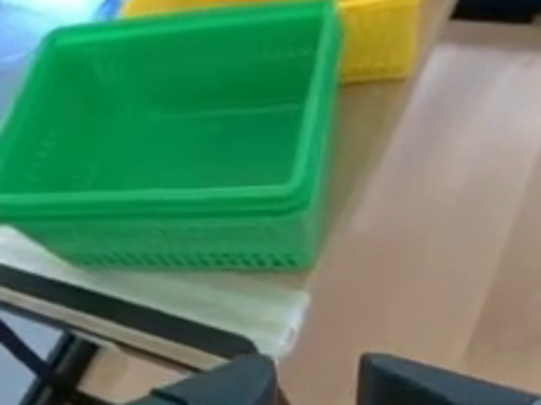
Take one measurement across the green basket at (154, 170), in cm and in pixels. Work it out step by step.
Real size ≈ 12.4 cm
Edges: (152, 268), (157, 18)
Size in the image = √((157 - 152)² + (268 - 18)²) = 250 px
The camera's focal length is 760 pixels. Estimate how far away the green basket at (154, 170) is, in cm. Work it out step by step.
Depth = focal length · real size / size in the image = 760 · 12.4 / 250 = 37.7 cm
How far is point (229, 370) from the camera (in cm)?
9.7
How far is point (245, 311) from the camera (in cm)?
33.1
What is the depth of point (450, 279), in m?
0.507
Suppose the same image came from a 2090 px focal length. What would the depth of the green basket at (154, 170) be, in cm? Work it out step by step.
Depth = focal length · real size / size in the image = 2090 · 12.4 / 250 = 103.7 cm
